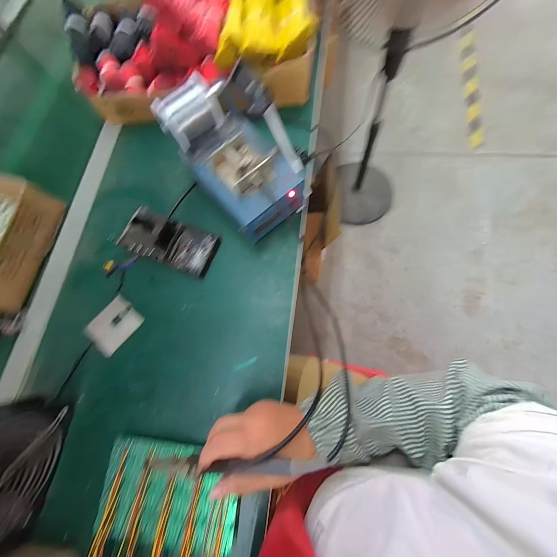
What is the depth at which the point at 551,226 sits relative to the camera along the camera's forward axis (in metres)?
1.070

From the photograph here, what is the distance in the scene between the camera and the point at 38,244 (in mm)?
405

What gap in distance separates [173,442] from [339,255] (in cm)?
96.4

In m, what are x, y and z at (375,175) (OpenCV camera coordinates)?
(0.463, -0.489, 1.117)

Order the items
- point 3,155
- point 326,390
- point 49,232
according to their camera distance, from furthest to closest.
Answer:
point 3,155 → point 49,232 → point 326,390

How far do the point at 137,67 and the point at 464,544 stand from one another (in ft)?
2.375

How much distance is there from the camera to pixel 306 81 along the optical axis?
42.7cm

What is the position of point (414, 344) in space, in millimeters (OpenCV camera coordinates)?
(568, 276, 976)

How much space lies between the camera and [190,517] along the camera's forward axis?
0.287 m

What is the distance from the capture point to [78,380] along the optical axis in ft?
1.172

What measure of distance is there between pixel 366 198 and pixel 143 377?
1153 millimetres

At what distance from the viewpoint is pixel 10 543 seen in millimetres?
287

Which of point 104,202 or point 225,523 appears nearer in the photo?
point 225,523

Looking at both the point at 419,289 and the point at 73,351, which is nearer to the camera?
the point at 73,351

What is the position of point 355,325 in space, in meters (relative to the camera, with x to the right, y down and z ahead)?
(0.336, 0.206, 1.026)

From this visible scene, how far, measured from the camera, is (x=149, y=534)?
28.4cm

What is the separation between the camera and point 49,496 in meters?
0.318

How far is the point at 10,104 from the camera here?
663 mm

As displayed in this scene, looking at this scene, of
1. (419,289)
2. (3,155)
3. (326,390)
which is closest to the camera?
(326,390)

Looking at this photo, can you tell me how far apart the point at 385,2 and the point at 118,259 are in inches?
33.34

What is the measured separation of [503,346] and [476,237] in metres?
0.516

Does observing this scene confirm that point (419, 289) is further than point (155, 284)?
Yes

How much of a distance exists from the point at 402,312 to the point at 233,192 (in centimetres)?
96.0
